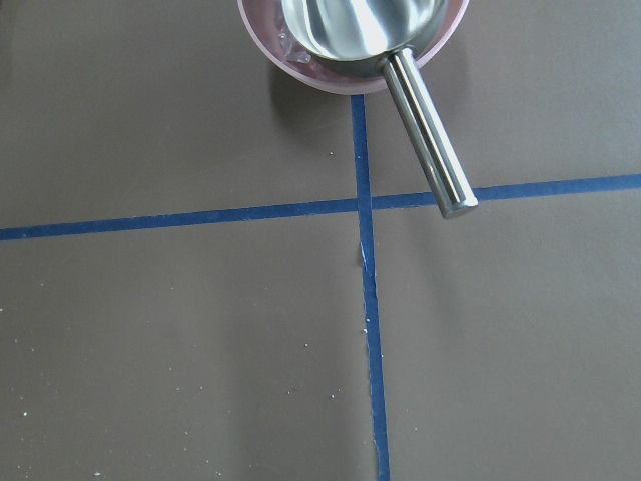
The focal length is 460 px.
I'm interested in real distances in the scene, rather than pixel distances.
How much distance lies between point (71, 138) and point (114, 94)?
0.05 m

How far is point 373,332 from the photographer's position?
1.143 ft

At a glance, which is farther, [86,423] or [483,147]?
[86,423]

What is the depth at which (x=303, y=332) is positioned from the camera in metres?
0.36

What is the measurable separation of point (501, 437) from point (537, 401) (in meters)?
0.04

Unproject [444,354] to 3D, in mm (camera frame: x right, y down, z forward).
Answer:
(90, 85, 341)

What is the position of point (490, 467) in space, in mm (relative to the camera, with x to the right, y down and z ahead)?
(121, 165, 333)

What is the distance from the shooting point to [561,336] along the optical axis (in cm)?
33.0

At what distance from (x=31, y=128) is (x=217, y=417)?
289 millimetres

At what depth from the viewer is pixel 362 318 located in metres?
0.35

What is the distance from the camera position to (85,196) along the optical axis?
0.39 metres

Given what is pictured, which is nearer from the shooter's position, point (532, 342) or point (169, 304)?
point (532, 342)

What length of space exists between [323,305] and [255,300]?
0.174ft

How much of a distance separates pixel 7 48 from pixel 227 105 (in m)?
0.21

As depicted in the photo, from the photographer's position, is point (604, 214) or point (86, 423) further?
point (86, 423)

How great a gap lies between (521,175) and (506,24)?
113 mm

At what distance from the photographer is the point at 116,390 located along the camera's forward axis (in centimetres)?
37.6

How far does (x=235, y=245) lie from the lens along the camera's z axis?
366 millimetres

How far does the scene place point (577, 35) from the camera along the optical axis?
1.099 ft

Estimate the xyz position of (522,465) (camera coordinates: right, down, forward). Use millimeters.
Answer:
(143, 162, 330)

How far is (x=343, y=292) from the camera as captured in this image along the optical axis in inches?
13.87
